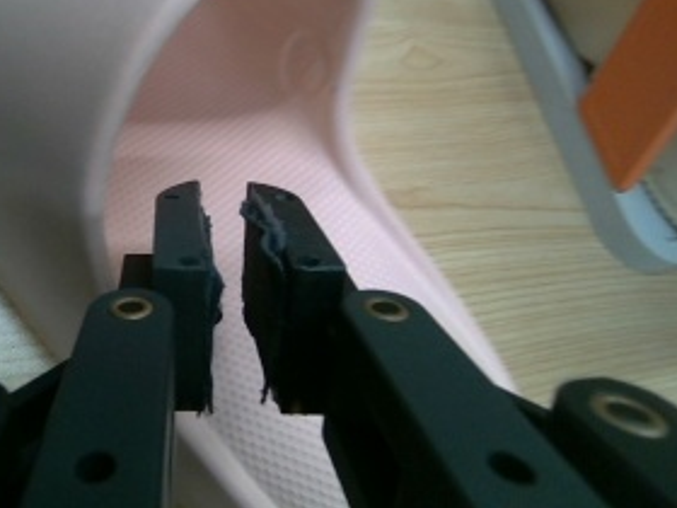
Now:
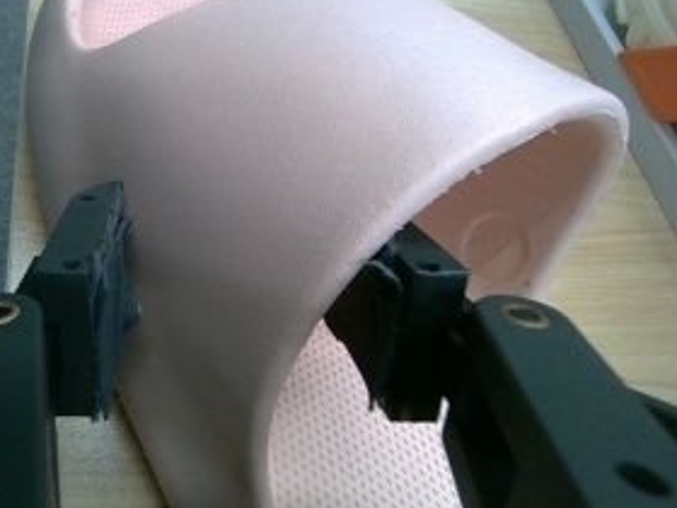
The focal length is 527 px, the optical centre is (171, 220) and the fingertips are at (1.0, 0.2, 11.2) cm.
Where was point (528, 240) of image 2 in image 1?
[329, 53]
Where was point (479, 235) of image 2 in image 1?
[293, 56]
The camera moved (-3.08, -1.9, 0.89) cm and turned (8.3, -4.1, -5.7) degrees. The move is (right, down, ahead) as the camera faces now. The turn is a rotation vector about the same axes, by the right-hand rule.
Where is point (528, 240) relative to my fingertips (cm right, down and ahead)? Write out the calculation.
In image 1: (329, 53)
Lens distortion: small
Without the rotation = (329, 53) rotated by (-8.3, 4.1, 5.7) degrees = (377, 149)
Parallax in x = 377 - 528 = -151 px
Pixels from centre = 377 - 171 = 206 px
Depth = (focal length * move right - pixels from centre * move ahead) / parallax = (527 * (-3.08) - 206 * 0.89) / (-151) = (-1623.16 - 183.34) / (-151) = -1806.5 / (-151) = 12.0 cm
Right of the camera = (x - centre x) * depth / focal length = (528 - 171) * 12.0 / 527 = 8.1 cm
Down from the camera = (y - centre y) * depth / focal length = (240 - 220) * 12.0 / 527 = 0.5 cm
Offset = (right, down, depth) - fingertips = (8.1, 0.5, 12.0) - (1.0, 0.2, 11.2) = (7.1, 0.3, 0.8) cm
Would the fingertips close on that exact spot? no
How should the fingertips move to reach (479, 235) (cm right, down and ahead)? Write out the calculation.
In image 1: (293, 56)
Lens distortion: small
Without the rotation = (293, 56) rotated by (-8.3, 4.1, 5.7) degrees = (341, 149)
Parallax in x = 341 - 479 = -138 px
Pixels from centre = 341 - 171 = 170 px
Depth = (focal length * move right - pixels from centre * move ahead) / parallax = (527 * (-3.08) - 170 * 0.89) / (-138) = (-1623.16 - 151.3) / (-138) = -1774.46 / (-138) = 12.9 cm
Right of the camera = (x - centre x) * depth / focal length = (479 - 171) * 12.9 / 527 = 7.5 cm
Down from the camera = (y - centre y) * depth / focal length = (235 - 220) * 12.9 / 527 = 0.4 cm
Offset = (right, down, depth) - fingertips = (7.5, 0.4, 12.9) - (1.0, 0.2, 11.2) = (6.5, 0.2, 1.7) cm
Would the fingertips close on that exact spot? no
